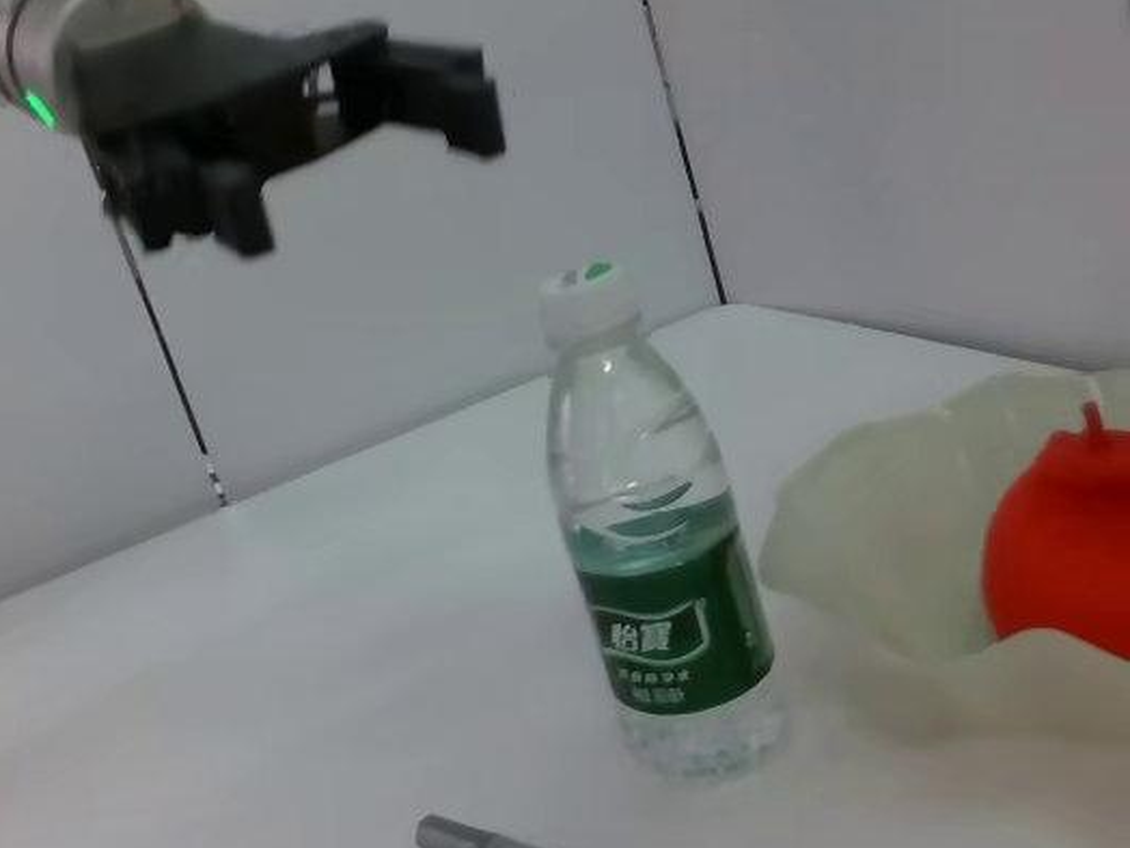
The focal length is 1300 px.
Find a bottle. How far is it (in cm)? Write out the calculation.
Position in the image: (652, 549)
Opposite edges: (572, 272), (728, 775)
Size in pixels = sqrt((728 - 572)^2 + (775 - 272)^2) = 527 px
True size ≈ 18.1 cm
Depth = focal length * true size / size in pixels = 1300 * 18.1 / 527 = 44.6 cm
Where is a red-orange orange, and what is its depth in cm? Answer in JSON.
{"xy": [1066, 540], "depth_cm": 43.4}
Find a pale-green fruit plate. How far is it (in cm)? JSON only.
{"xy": [887, 521], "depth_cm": 52.2}
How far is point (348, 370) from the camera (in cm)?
91.5
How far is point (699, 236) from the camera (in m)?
0.98
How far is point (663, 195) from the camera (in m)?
0.97
